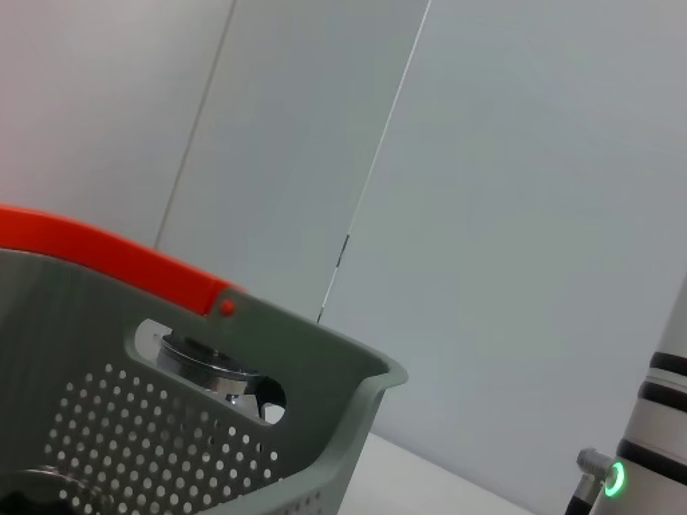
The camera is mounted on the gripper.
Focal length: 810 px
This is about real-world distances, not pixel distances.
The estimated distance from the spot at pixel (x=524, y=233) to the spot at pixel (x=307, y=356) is 0.525 meters.
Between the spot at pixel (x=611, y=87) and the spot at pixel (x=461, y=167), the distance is 0.179 meters.
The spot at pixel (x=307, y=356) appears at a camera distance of 0.432 meters.
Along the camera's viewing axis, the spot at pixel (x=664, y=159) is 0.850 meters out.
